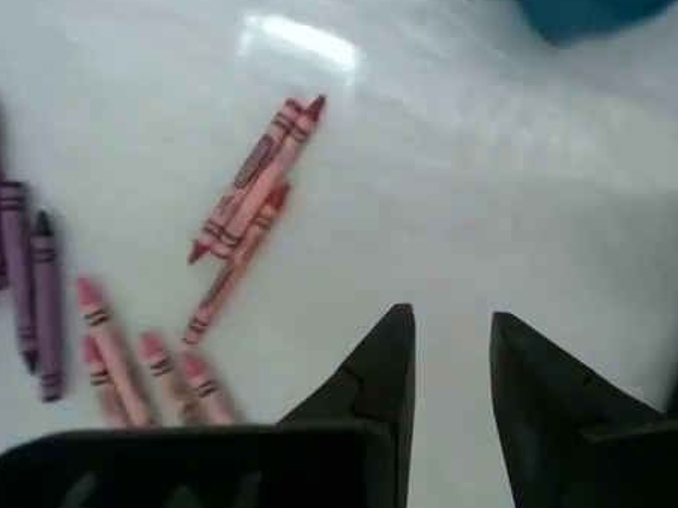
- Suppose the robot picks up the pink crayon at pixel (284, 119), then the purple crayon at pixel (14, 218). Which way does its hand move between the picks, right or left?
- Left.
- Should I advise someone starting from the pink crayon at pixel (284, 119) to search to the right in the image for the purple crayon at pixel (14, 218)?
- No.
